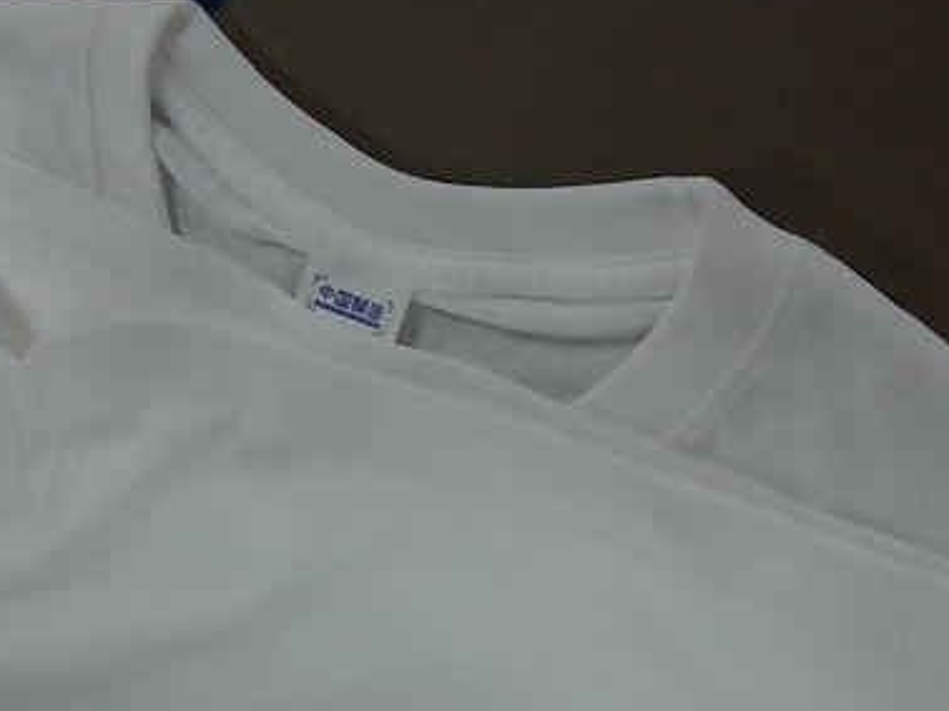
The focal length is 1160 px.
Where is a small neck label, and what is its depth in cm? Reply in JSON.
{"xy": [340, 292], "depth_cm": 29.6}
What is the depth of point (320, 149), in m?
0.289
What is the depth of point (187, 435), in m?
0.309
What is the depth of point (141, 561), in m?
0.318
